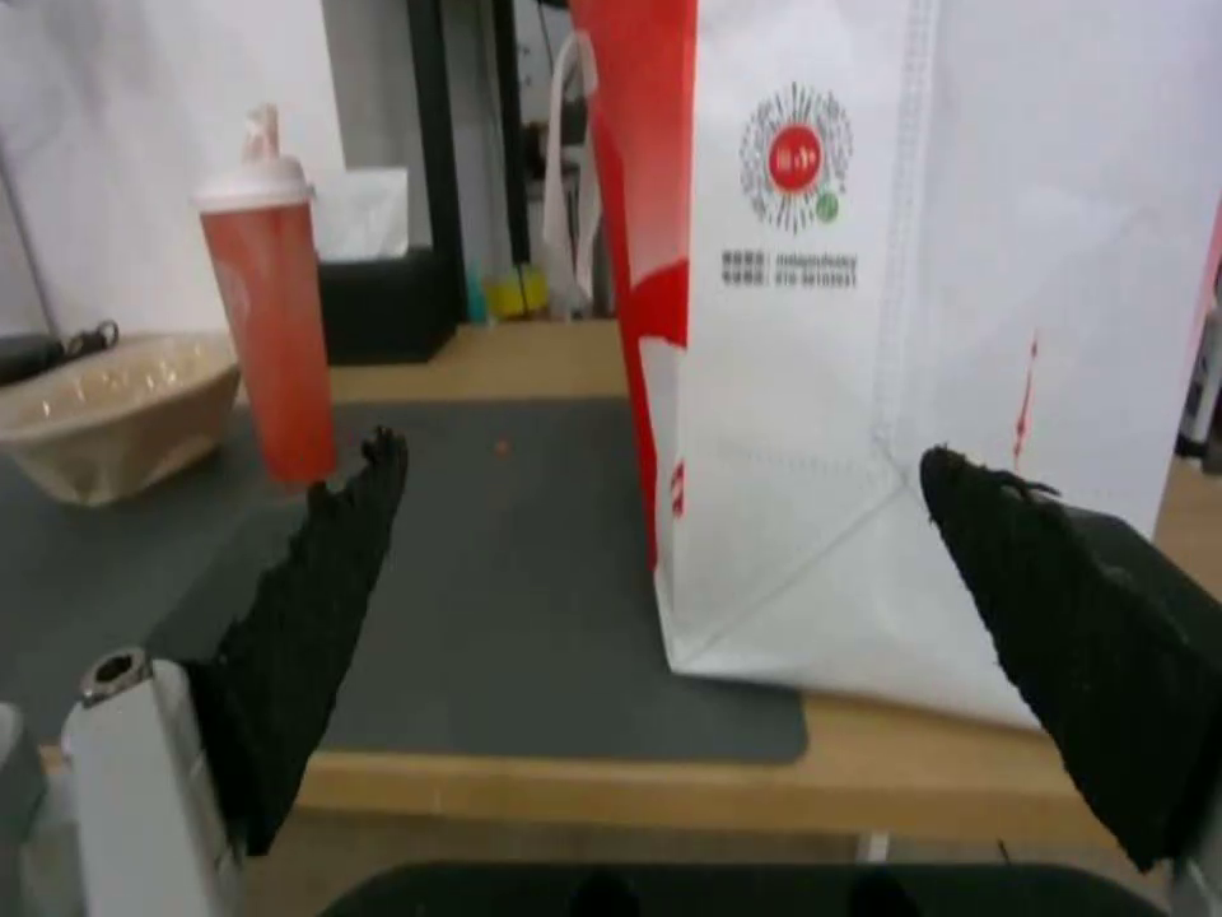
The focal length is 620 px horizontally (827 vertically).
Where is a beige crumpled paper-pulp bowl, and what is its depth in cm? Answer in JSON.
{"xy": [116, 414], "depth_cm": 46.7}
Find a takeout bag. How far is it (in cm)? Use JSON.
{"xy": [942, 330], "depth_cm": 25.3}
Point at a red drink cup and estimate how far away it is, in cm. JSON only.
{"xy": [270, 319], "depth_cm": 48.1}
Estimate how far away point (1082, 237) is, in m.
0.23
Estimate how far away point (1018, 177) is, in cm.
23.3
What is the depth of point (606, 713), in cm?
32.0
